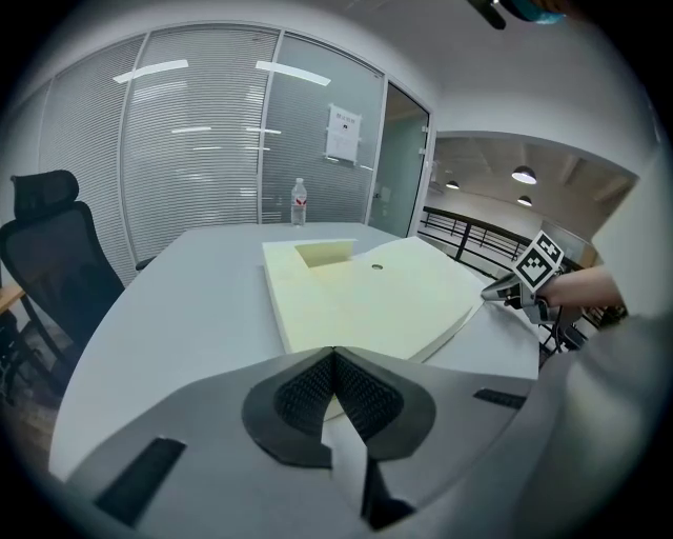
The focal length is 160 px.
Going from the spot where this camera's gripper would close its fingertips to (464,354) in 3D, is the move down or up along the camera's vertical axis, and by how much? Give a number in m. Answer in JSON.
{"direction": "down", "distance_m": 0.067}

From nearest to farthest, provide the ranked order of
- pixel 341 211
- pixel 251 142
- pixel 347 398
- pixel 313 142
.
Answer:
pixel 347 398 → pixel 251 142 → pixel 313 142 → pixel 341 211

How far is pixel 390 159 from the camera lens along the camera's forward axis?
1.624 metres

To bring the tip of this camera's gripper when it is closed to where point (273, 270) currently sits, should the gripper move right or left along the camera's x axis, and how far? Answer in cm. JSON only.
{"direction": "left", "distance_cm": 9.5}

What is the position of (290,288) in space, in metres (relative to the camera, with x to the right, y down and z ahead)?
(-0.052, 0.021, 0.182)

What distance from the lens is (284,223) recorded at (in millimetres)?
784

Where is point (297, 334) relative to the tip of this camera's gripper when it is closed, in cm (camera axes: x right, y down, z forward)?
(-4.1, 0.2, 2.2)

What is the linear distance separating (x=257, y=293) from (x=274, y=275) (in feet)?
0.261

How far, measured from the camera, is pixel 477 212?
9.008 feet

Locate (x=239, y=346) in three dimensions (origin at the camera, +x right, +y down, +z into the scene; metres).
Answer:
(-0.111, 0.088, 0.158)

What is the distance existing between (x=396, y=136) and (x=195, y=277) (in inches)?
90.72

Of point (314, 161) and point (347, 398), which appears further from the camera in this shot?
point (314, 161)

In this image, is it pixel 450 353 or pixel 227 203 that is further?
pixel 227 203

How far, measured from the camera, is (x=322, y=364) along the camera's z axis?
0.286 ft

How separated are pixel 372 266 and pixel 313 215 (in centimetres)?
113.3

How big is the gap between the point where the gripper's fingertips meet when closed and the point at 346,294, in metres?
0.173

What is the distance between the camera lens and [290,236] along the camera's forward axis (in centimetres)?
59.0

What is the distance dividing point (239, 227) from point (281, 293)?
2.091ft

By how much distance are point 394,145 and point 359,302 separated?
2145mm

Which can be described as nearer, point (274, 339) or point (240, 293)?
point (274, 339)

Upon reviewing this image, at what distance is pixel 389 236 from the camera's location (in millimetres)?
783

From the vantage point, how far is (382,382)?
62 mm

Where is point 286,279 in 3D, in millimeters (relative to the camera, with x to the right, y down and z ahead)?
(-62, 11, 200)

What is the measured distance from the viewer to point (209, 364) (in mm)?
129

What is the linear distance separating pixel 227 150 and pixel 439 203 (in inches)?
174.70

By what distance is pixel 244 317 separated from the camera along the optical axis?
0.659ft

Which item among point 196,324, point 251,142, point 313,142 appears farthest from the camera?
point 313,142
